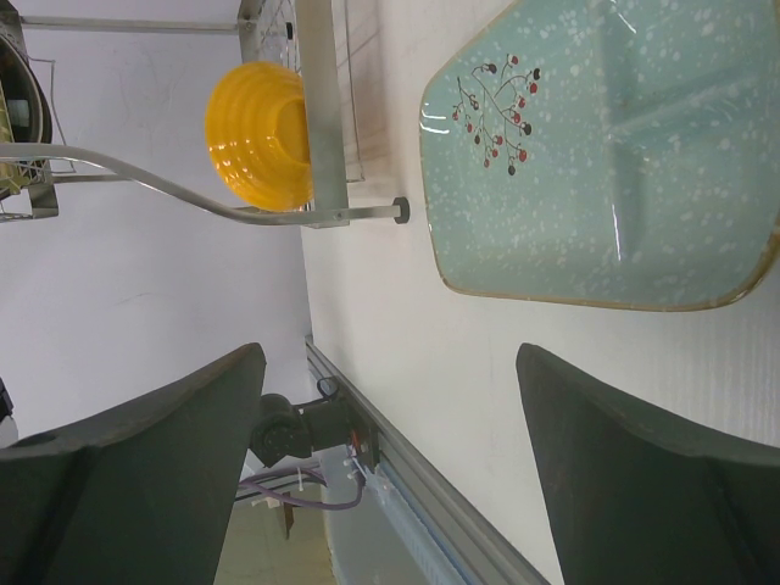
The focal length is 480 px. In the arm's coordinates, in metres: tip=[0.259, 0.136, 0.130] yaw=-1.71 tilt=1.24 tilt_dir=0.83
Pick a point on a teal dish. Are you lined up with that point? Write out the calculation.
Teal dish: at (600, 134)
Spot straight below the gripper: (619, 312)
Gap right in the picture ≈ -0.033 m
Gap up in the picture ≈ 0.067 m
Picture right, in the arm's axes = (cos(yaw), sin(yaw)) = (cos(-1.71), sin(-1.71)) = (-0.139, -0.990)
Picture up, in the arm's axes = (-sin(yaw), cos(yaw)) = (0.990, -0.139)
Move = gap right × picture right + gap up × picture up = -0.033 × (-0.139, -0.990) + 0.067 × (0.990, -0.139) = (0.071, 0.023) m
Target = tip + move = (0.259, 0.136) + (0.071, 0.023) = (0.330, 0.159) m
Distance to move = √(0.071² + 0.023²) = 0.075 m
Lined up (within 0.02 m)? 0.075 ≥ 0.02, so no
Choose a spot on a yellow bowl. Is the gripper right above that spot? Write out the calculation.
Yellow bowl: at (256, 112)
Spot straight below the gripper: (619, 312)
Gap right in the picture ≈ -0.286 m
Gap up in the picture ≈ 0.087 m
Picture right, in the arm's axes = (cos(yaw), sin(yaw)) = (cos(-1.71), sin(-1.71)) = (-0.139, -0.990)
Picture up, in the arm's axes = (-sin(yaw), cos(yaw)) = (0.990, -0.139)
Move = gap right × picture right + gap up × picture up = -0.286 × (-0.139, -0.990) + 0.087 × (0.990, -0.139) = (0.126, 0.271) m
Target = tip + move = (0.259, 0.136) + (0.126, 0.271) = (0.385, 0.407) m
Distance to move = √(0.126² + 0.271²) = 0.299 m
Lined up (within 0.02 m)? 0.299 ≥ 0.02, so no
